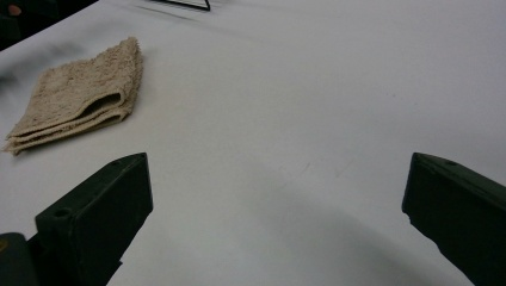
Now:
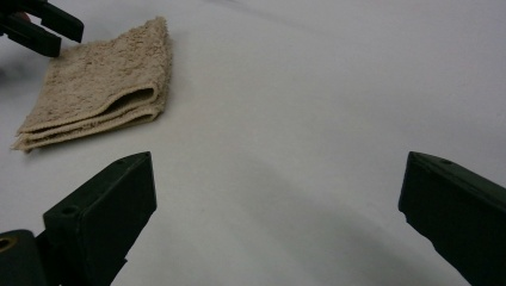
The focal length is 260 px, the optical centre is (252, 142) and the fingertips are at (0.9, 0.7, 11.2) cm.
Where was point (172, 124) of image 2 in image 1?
[137, 123]
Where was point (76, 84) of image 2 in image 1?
[59, 95]
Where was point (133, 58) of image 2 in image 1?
[107, 72]
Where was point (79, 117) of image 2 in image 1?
[59, 121]
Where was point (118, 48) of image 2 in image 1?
[96, 64]
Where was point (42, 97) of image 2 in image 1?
[30, 108]
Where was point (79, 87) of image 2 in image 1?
[61, 98]
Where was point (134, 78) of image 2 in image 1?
[106, 86]
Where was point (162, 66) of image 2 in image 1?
[129, 76]
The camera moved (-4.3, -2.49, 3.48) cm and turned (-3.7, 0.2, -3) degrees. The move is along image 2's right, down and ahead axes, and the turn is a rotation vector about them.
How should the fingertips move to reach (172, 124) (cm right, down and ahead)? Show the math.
Match in image 1: (137, 123)
Lens distortion: small
With the camera's turn undone = (137, 123) rotated by (3.7, -0.2, 3) degrees = (137, 100)
Shift in x = 137 - 172 = -35 px
Pixels from centre = 137 - 252 = -115 px
Depth = (focal length × move right - pixels from centre × move ahead) / shift = (260 × (-4.3) - (-115) × 3.48) / (-35) = (-1118 - (-400.2)) / (-35) = -717.8 / (-35) = 20.5 cm
Right of the camera = (x - centre x) × depth / focal length = (172 - 252) × 20.5 / 260 = -6.3 cm
Down from the camera = (y - centre y) × depth / focal length = (124 - 142) × 20.5 / 260 = -1.4 cm
Offset = (right, down, depth) - fingertips = (-6.3, -1.4, 20.5) - (0.9, 0.7, 11.2) = (-7.2, -2.1, 9.3) cm
Between the fingers? no
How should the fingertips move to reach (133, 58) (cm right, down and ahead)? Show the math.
Match in image 1: (107, 72)
Lens distortion: small
With the camera's turn undone = (107, 72) rotated by (3.7, -0.2, 3) degrees = (107, 46)
Shift in x = 107 - 133 = -26 px
Pixels from centre = 107 - 252 = -145 px
Depth = (focal length × move right - pixels from centre × move ahead) / shift = (260 × (-4.3) - (-145) × 3.48) / (-26) = (-1118 - (-504.6)) / (-26) = -613.4 / (-26) = 23.6 cm
Right of the camera ≈ -11.0 cm
Down from the camera ≈ -7.7 cm
Offset = (right, down, depth) - fingertips = (-11.0, -7.7, 23.6) - (0.9, 0.7, 11.2) = (-11.9, -8.4, 12.4) cm
Between the fingers? no
